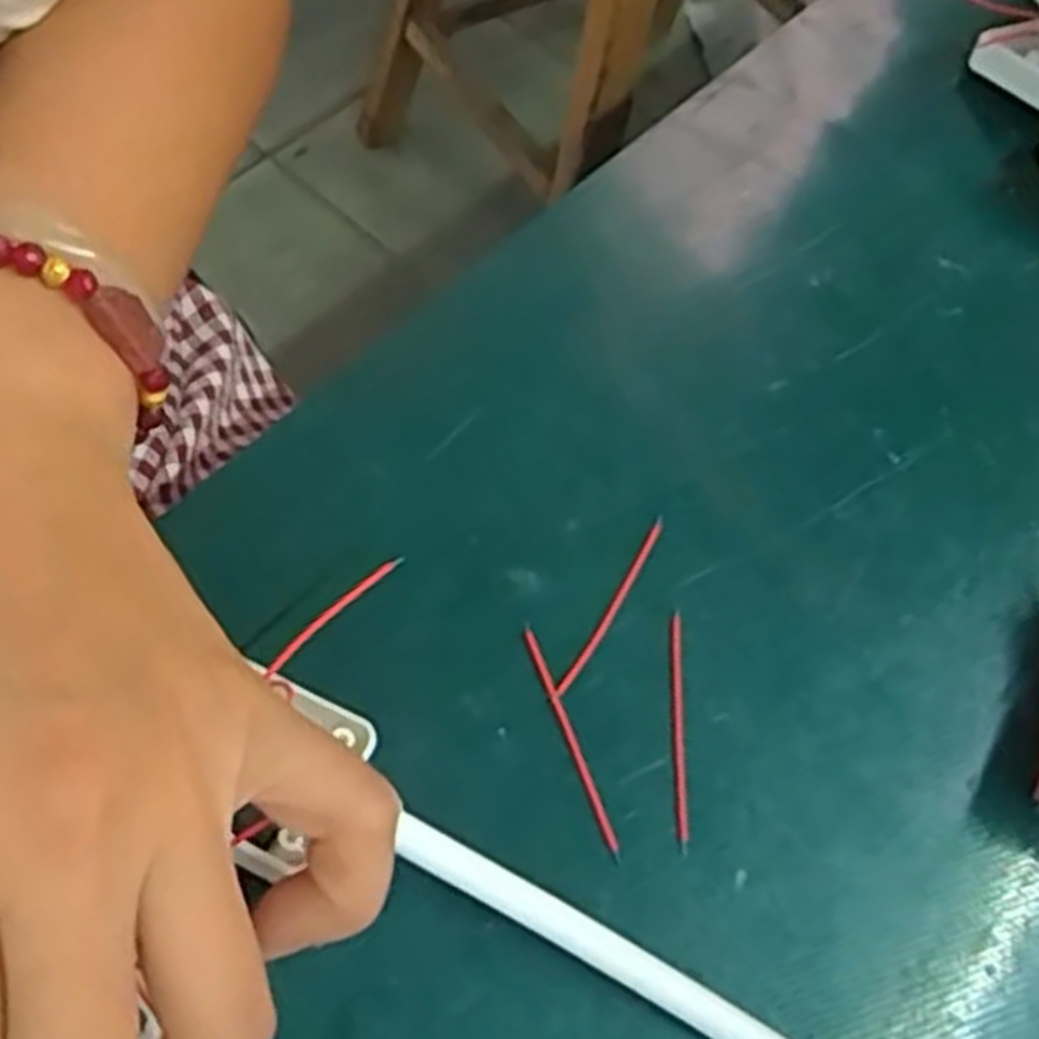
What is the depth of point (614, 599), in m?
0.263
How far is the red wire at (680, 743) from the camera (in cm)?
25.4
